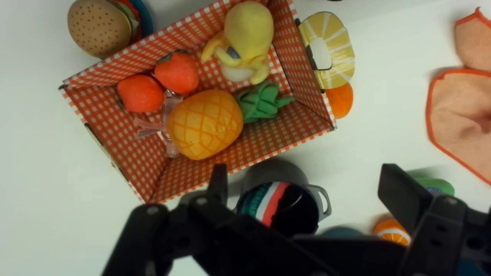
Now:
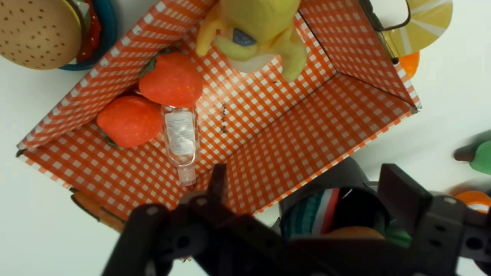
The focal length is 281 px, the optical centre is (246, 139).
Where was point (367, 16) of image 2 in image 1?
[309, 59]
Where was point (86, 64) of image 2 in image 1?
hidden
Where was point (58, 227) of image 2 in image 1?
[46, 170]
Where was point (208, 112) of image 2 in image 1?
hidden
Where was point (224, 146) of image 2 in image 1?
hidden
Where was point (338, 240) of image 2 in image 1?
on the gripper
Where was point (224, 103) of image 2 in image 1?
hidden
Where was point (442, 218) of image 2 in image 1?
on the gripper
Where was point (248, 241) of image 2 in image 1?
on the gripper
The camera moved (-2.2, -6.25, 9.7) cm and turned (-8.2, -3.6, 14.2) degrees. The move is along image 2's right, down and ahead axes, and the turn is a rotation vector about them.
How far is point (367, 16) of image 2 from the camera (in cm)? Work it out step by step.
In image 1: (309, 59)
Lens distortion: small
Without the rotation = (309, 59) rotated by (8.2, 3.6, -14.2) degrees = (303, -4)
Shift in x = 303 - 367 = -64 px
Pixels from centre = 303 - 246 = 57 px
Depth = (focal length × move right - pixels from centre × move ahead) / shift = (281 × (-2.2) - 57 × 9.7) / (-64) = (-618.2 - 552.9) / (-64) = -1171.1 / (-64) = 18.3 cm
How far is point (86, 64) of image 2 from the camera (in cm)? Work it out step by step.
In image 1: hidden, so can't triangulate
Depth ≈ 26.0 cm
